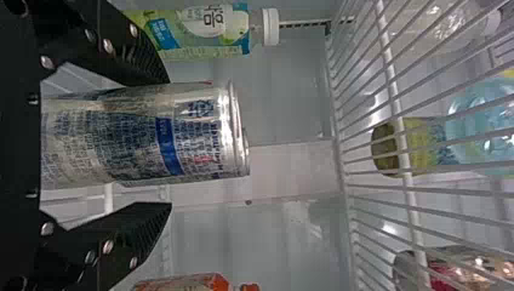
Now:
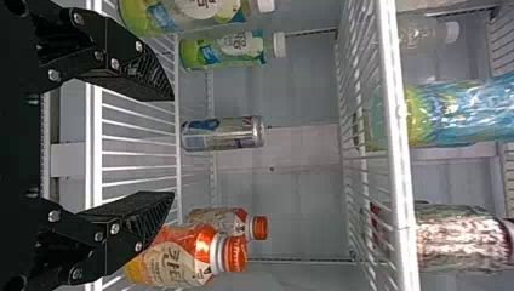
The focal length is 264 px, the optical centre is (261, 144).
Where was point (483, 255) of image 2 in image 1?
out of view
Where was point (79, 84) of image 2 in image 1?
out of view
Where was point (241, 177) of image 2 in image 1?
[206, 216]
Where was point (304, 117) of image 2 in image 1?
[290, 131]
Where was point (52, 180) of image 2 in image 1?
out of view
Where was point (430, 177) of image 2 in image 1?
[441, 203]
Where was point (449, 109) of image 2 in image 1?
out of view
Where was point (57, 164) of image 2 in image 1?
out of view
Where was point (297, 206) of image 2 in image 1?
[285, 252]
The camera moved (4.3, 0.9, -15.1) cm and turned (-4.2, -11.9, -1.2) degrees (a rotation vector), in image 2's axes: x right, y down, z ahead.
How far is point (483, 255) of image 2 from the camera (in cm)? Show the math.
Same point in image 1: out of view, so can't triangulate
Depth ~ 23.4 cm
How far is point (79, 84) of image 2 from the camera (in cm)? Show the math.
Same point in image 1: out of view, so can't triangulate
Depth ~ 68.8 cm
